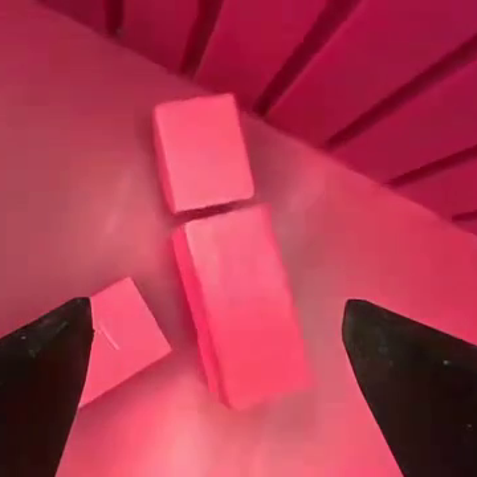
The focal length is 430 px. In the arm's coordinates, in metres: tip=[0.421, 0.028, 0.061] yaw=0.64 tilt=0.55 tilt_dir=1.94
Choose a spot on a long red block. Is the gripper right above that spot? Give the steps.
Long red block: at (241, 308)
Spot straight below the gripper: (186, 318)
Error right in the image ≈ 0.017 m
Error up in the image ≈ 0.003 m
Image right, in the arm's axes = (cos(yaw), sin(yaw)) = (cos(0.64), sin(0.64)) = (0.802, 0.597)
Image up, in the arm's axes = (-sin(yaw), cos(yaw)) = (-0.597, 0.802)
Move = error right × image right + error up × image up = 0.017 × (0.802, 0.597) + 0.003 × (-0.597, 0.802) = (0.012, 0.013) m
New position = tip + move = (0.421, 0.028) + (0.012, 0.013) = (0.433, 0.041) m
Length of the move = √(0.012² + 0.013²) = 0.018 m
Lined up (within 0.02 m)? 0.018 < 0.02, so yes
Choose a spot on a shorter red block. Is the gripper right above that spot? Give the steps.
Shorter red block: at (203, 150)
Spot straight below the gripper: (186, 318)
Error right in the image ≈ 0.004 m
Error up in the image ≈ 0.059 m
Image right, in the arm's axes = (cos(yaw), sin(yaw)) = (cos(0.64), sin(0.64)) = (0.802, 0.597)
Image up, in the arm's axes = (-sin(yaw), cos(yaw)) = (-0.597, 0.802)
Move = error right × image right + error up × image up = 0.004 × (0.802, 0.597) + 0.059 × (-0.597, 0.802) = (-0.032, 0.050) m
New position = tip + move = (0.421, 0.028) + (-0.032, 0.050) = (0.389, 0.078) m
Length of the move = √((-0.032)² + 0.050²) = 0.059 m
Lined up (within 0.02 m)? 0.059 ≥ 0.02, so no
